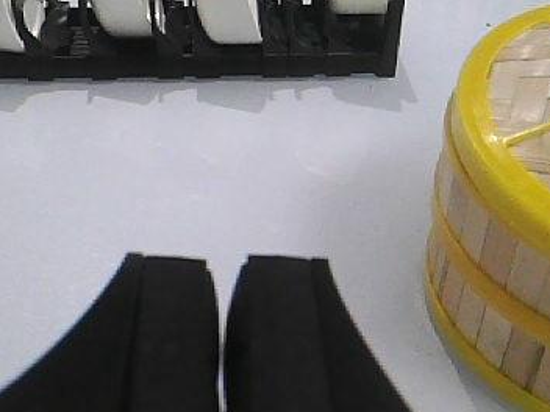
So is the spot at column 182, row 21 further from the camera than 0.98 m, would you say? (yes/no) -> no
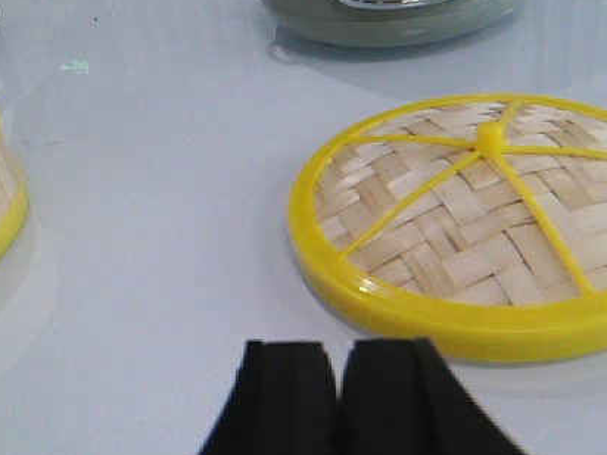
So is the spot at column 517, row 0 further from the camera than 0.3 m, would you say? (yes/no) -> yes
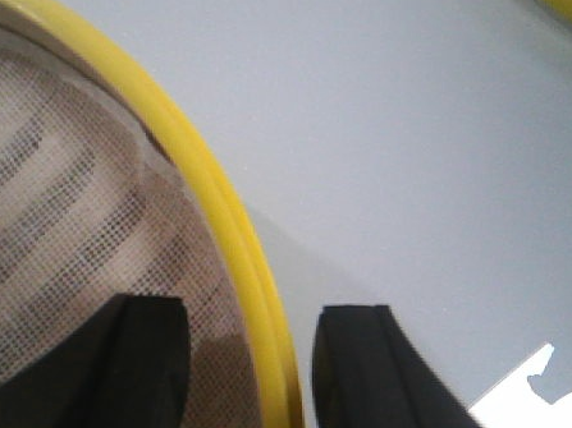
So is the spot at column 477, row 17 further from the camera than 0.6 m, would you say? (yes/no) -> no
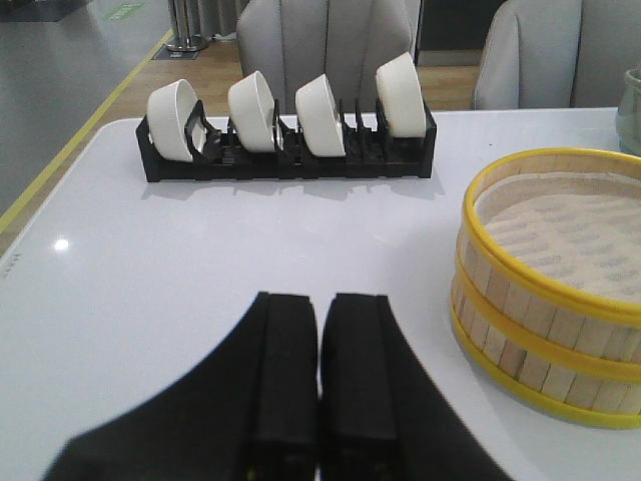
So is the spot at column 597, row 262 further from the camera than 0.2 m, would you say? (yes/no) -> yes
